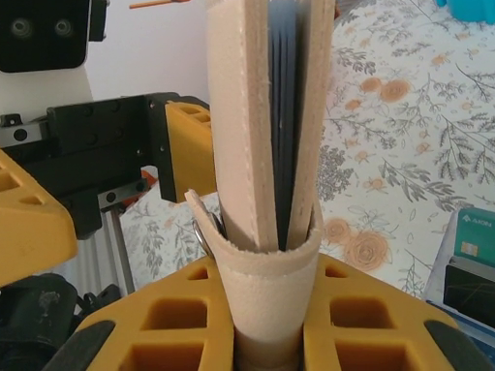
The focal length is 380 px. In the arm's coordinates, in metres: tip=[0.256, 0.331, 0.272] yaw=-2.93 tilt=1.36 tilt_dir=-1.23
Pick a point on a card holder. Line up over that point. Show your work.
Card holder: at (266, 89)
Going straight down, the gripper lands at: (267, 276)
Offset right in the picture ≈ 0.028 m
Offset up in the picture ≈ 0.000 m
Picture right, in the arm's axes = (cos(yaw), sin(yaw)) = (cos(-2.93), sin(-2.93)) = (-0.978, -0.210)
Picture up, in the arm's axes = (-sin(yaw), cos(yaw)) = (0.210, -0.978)
Move = offset right × picture right + offset up × picture up = 0.028 × (-0.978, -0.210) + 0.000 × (0.210, -0.978) = (-0.027, -0.006) m
Goal = tip + move = (0.256, 0.331) + (-0.027, -0.006) = (0.229, 0.325) m
Length of the move = √((-0.027)² + (-0.006)²) = 0.028 m
Lined up before the move (within 0.02 m)? 0.028 ≥ 0.02, so no
